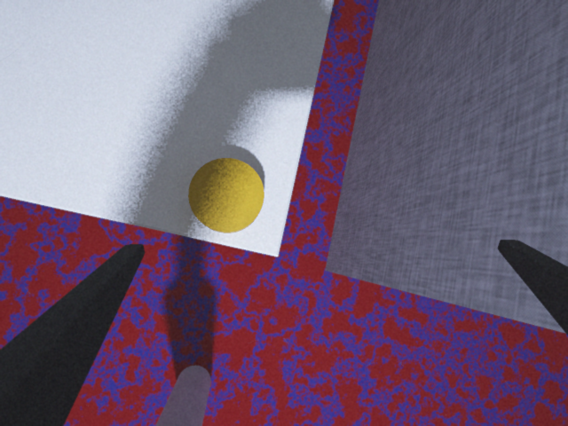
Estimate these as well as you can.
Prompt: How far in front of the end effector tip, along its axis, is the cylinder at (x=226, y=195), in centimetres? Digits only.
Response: 16.8

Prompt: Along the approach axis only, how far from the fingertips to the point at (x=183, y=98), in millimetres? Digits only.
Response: 236

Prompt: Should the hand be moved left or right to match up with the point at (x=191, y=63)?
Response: left

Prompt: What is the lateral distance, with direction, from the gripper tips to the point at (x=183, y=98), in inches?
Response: left by 3.8

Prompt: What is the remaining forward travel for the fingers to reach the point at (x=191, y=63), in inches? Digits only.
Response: 10.0

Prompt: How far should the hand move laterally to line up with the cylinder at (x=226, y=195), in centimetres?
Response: left by 5.5

